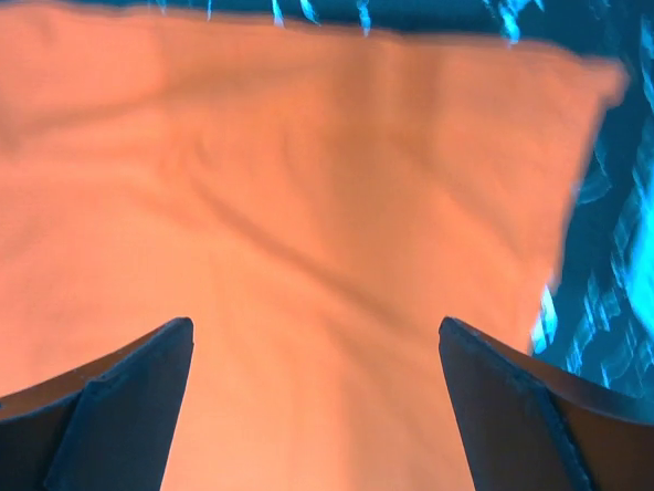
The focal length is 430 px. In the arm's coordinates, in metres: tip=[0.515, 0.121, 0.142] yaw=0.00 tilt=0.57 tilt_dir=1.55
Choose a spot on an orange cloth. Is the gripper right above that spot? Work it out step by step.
Orange cloth: at (316, 192)
Going straight down, the gripper lands at: (314, 237)
Gap right in the image ~ 0.001 m
Gap up in the image ~ 0.028 m
Image right, in the arm's axes = (cos(yaw), sin(yaw)) = (cos(0.00), sin(0.00)) = (1.000, 0.000)
Image up, in the arm's axes = (-sin(yaw), cos(yaw)) = (0.000, 1.000)
Move = gap right * image right + gap up * image up = 0.001 * (1.000, 0.000) + 0.028 * (0.000, 1.000) = (0.001, 0.028) m
Target = tip + move = (0.515, 0.121) + (0.001, 0.028) = (0.516, 0.149) m
Length of the move = sqrt(0.001**2 + 0.028**2) = 0.028 m
Lined up (within 0.02 m)? 0.028 >= 0.02, so no
